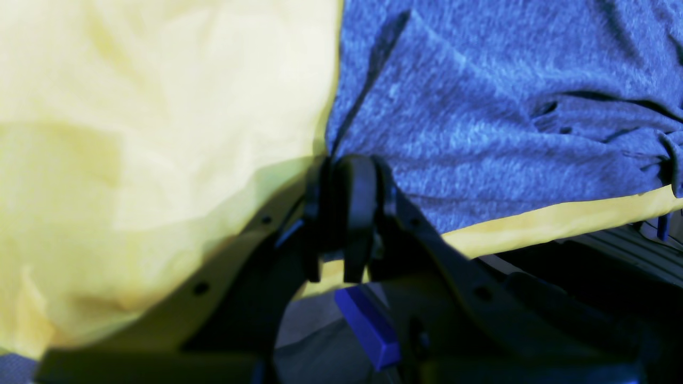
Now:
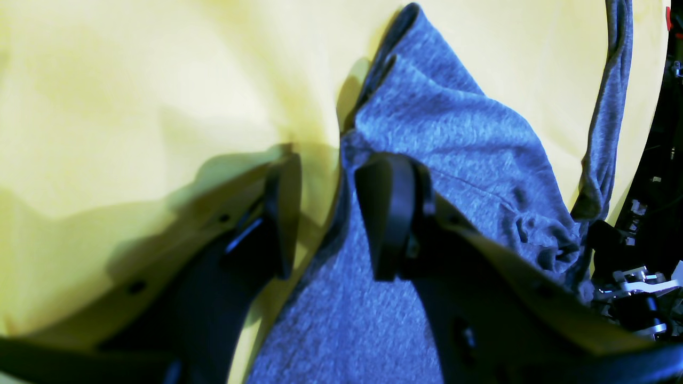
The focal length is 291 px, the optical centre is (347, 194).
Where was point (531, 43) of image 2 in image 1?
out of view
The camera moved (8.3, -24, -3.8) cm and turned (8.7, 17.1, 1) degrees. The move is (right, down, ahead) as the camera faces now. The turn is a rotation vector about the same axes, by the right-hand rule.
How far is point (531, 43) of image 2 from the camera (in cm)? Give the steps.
In image 1: out of view, so can't triangulate
Depth by eye ≈ 20.4 cm
